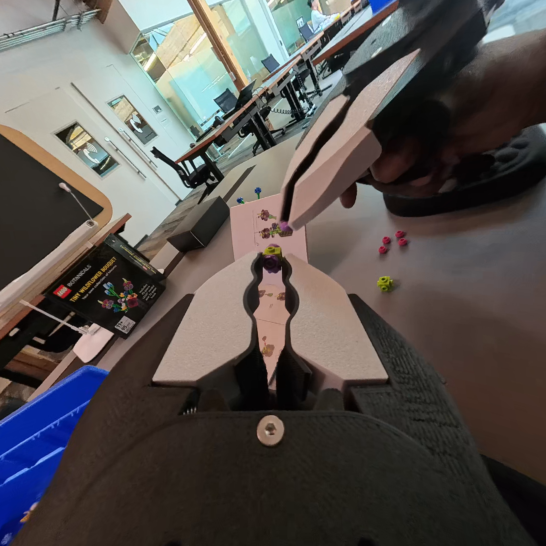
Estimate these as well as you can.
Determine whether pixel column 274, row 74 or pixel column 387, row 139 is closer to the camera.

Looks like pixel column 387, row 139.

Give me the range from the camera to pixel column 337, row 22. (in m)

I'd say 3.92m.

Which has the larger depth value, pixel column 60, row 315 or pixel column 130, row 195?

Pixel column 130, row 195, I'd say.

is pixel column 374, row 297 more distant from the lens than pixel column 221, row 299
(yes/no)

Yes

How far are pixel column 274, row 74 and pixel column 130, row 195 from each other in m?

That's roughly 3.26m.

